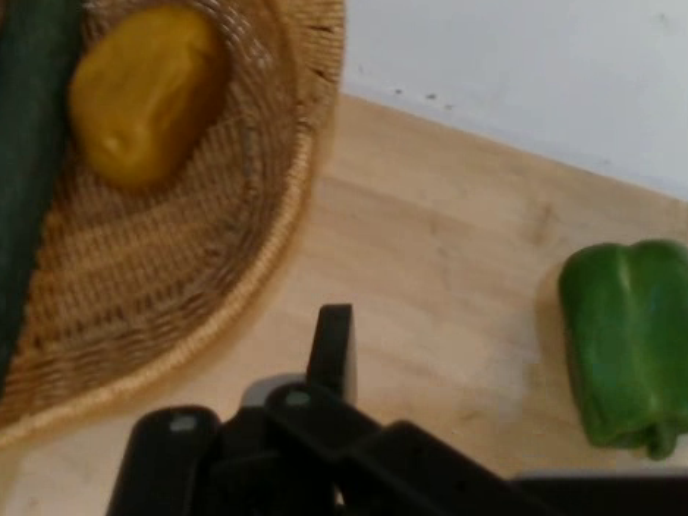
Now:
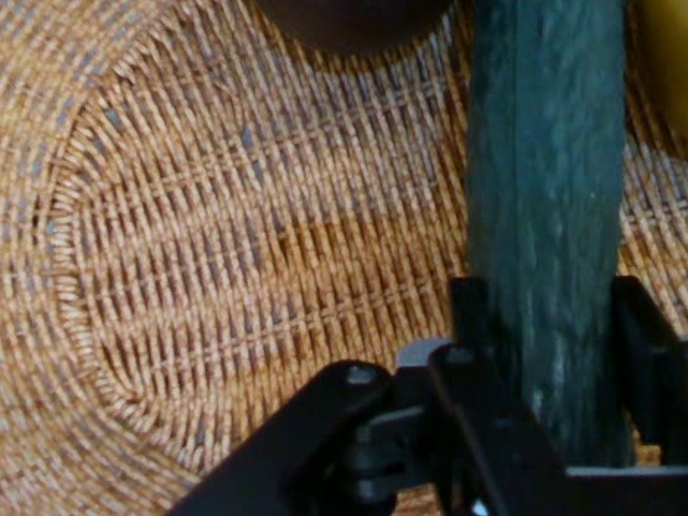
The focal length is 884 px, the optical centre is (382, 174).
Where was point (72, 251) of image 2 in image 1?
out of view
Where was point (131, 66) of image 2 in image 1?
out of view
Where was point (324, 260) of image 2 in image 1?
out of view
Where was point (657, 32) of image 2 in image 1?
[72, 119]
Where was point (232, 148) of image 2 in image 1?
out of view
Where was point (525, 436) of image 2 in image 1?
on the gripper
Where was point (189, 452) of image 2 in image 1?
out of view
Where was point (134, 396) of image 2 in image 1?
out of view
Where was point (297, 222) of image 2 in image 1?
out of view
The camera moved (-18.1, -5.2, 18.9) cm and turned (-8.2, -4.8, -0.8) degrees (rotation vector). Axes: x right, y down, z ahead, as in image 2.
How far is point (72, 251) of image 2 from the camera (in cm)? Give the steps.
In image 1: out of view, so can't triangulate
Depth ≈ 29.6 cm
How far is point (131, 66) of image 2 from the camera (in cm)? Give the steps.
In image 1: out of view, so can't triangulate
Depth ≈ 30.4 cm
